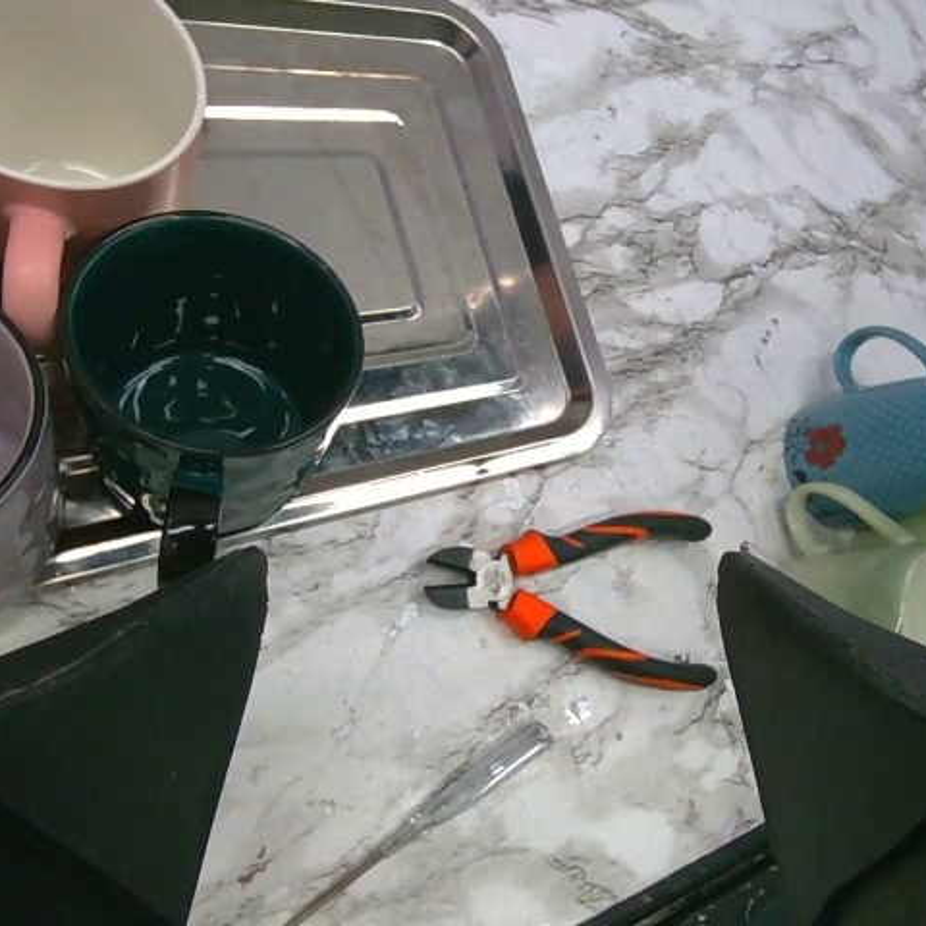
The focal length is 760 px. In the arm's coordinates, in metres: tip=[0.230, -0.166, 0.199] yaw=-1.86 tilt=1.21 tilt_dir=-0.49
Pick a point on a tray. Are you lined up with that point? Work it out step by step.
Tray: at (367, 130)
Going straight down, the gripper lands at: (297, 636)
Offset right in the picture ≈ 0.013 m
Offset up in the picture ≈ 0.249 m
Picture right, in the arm's axes = (cos(yaw), sin(yaw)) = (cos(-1.86), sin(-1.86)) = (-0.285, -0.958)
Picture up, in the arm's axes = (-sin(yaw), cos(yaw)) = (0.958, -0.285)
Move = offset right · picture right + offset up · picture up = 0.013 · (-0.285, -0.958) + 0.249 · (0.958, -0.285) = (0.235, -0.083) m
Target = tip + move = (0.230, -0.166) + (0.235, -0.083) = (0.465, -0.249) m
Length of the move = √(0.235² + (-0.083)²) = 0.249 m
Lined up (within 0.02 m)? 0.249 ≥ 0.02, so no
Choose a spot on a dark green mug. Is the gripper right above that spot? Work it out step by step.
Dark green mug: at (213, 338)
Going straight down, the gripper lands at: (297, 636)
Offset right in the picture ≈ -0.046 m
Offset up in the picture ≈ 0.114 m
Picture right, in the arm's axes = (cos(yaw), sin(yaw)) = (cos(-1.86), sin(-1.86)) = (-0.285, -0.958)
Picture up, in the arm's axes = (-sin(yaw), cos(yaw)) = (0.958, -0.285)
Move = offset right · picture right + offset up · picture up = -0.046 · (-0.285, -0.958) + 0.114 · (0.958, -0.285) = (0.122, 0.012) m
Target = tip + move = (0.230, -0.166) + (0.122, 0.012) = (0.352, -0.154) m
Length of the move = √(0.122² + 0.012²) = 0.123 m
Lined up (within 0.02 m)? 0.123 ≥ 0.02, so no
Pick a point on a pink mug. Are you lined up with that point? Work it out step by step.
Pink mug: at (53, 110)
Going straight down, the gripper lands at: (297, 636)
Offset right in the picture ≈ -0.111 m
Offset up in the picture ≈ 0.179 m
Picture right, in the arm's axes = (cos(yaw), sin(yaw)) = (cos(-1.86), sin(-1.86)) = (-0.285, -0.958)
Picture up, in the arm's axes = (-sin(yaw), cos(yaw)) = (0.958, -0.285)
Move = offset right · picture right + offset up · picture up = -0.111 · (-0.285, -0.958) + 0.179 · (0.958, -0.285) = (0.203, 0.055) m
Target = tip + move = (0.230, -0.166) + (0.203, 0.055) = (0.433, -0.111) m
Length of the move = √(0.203² + 0.055²) = 0.210 m
Lined up (within 0.02 m)? 0.210 ≥ 0.02, so no
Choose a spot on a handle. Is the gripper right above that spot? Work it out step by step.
Handle: at (533, 554)
Going straight down, the gripper lands at: (297, 636)
Offset right in the picture ≈ 0.099 m
Offset up in the picture ≈ 0.039 m
Picture right, in the arm's axes = (cos(yaw), sin(yaw)) = (cos(-1.86), sin(-1.86)) = (-0.285, -0.958)
Picture up, in the arm's axes = (-sin(yaw), cos(yaw)) = (0.958, -0.285)
Move = offset right · picture right + offset up · picture up = 0.099 · (-0.285, -0.958) + 0.039 · (0.958, -0.285) = (0.009, -0.106) m
Target = tip + move = (0.230, -0.166) + (0.009, -0.106) = (0.239, -0.272) m
Length of the move = √(0.009² + (-0.106)²) = 0.106 m
Lined up (within 0.02 m)? 0.106 ≥ 0.02, so no
